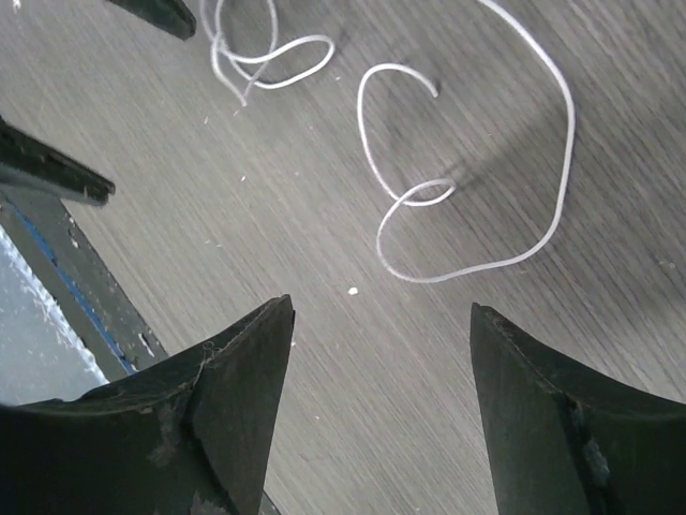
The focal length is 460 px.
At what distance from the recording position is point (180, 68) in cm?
24.0

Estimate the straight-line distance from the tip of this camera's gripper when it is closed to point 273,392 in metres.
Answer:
0.041

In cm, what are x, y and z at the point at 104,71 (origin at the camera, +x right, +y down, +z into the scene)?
(-13.5, -10.6, 27.7)

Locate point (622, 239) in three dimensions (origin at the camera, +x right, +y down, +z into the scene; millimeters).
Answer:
(94, -6, 147)

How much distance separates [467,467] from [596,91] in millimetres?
179

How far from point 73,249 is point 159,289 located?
0.333 ft

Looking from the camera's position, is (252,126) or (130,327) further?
(130,327)

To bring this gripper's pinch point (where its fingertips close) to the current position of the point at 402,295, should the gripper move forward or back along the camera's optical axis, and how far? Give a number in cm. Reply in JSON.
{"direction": "forward", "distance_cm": 6.1}

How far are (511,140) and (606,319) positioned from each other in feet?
0.241

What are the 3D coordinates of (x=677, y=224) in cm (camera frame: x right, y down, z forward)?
(10.6, -1.0, 13.6)

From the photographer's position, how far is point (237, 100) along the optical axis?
226mm

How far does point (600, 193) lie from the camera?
14.7 cm

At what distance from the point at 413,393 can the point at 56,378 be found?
0.428 m

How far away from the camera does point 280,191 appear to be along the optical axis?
230 mm

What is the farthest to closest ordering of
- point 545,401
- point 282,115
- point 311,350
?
point 311,350
point 282,115
point 545,401

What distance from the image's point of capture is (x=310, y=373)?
26.8 centimetres

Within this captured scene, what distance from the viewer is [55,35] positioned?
11.48 inches

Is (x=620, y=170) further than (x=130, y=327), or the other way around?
(x=130, y=327)

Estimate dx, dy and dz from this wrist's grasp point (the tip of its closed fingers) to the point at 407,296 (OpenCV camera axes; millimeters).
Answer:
(18, 0, 59)

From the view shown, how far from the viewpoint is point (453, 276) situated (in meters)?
0.191

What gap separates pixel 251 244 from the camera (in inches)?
10.11

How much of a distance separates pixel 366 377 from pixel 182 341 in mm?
155

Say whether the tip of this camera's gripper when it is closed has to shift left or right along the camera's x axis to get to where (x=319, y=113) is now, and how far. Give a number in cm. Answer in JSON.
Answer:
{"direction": "left", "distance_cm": 2.1}

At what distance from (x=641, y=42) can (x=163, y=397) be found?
15.1 centimetres

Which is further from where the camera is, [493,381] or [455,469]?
[455,469]

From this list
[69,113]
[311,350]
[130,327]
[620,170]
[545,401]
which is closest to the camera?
[545,401]

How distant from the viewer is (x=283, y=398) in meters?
0.292
